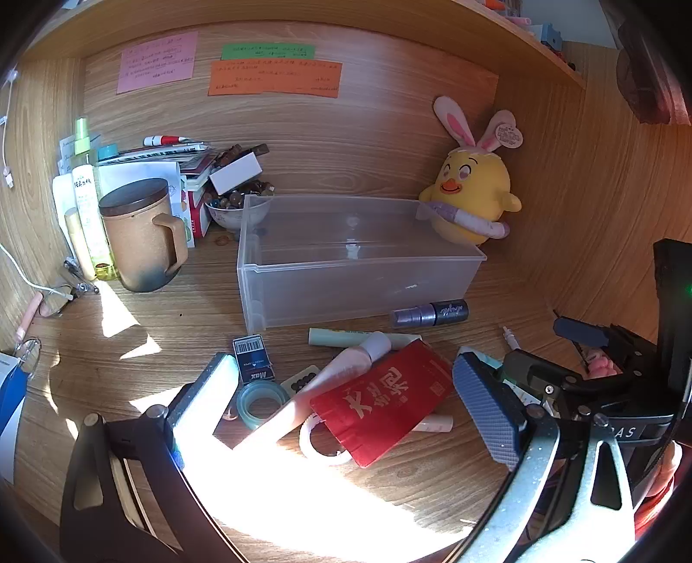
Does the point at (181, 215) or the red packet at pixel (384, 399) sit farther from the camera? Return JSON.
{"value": "point at (181, 215)"}

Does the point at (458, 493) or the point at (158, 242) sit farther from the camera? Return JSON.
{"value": "point at (158, 242)"}

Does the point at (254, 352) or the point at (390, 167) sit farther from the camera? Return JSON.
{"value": "point at (390, 167)"}

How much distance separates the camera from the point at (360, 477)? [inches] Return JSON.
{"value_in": 5.8}

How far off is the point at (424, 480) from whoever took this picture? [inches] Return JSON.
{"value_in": 5.7}

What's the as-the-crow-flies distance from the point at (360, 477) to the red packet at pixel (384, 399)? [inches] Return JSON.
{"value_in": 2.4}

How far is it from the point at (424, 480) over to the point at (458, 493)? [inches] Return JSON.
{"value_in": 1.2}

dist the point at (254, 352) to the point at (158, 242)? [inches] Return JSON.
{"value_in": 6.3}

